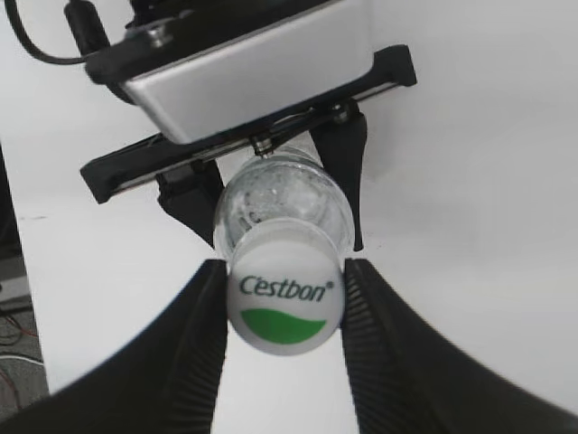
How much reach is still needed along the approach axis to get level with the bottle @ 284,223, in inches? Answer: Around 0.4 in forward.
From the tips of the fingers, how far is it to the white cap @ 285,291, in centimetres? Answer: About 1.2 cm.
